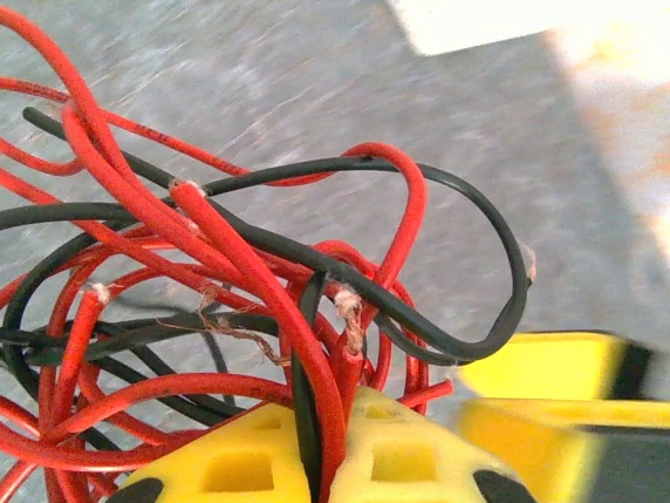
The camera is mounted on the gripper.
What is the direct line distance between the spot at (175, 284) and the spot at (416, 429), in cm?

Around 21.7 centimeters.

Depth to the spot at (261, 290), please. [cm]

Around 6.9 centimeters.

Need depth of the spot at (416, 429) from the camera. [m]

Around 0.075 meters.

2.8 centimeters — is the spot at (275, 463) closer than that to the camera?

No.

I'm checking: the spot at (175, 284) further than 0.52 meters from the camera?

No.

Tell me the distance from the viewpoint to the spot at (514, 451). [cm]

Around 11.6 centimeters.

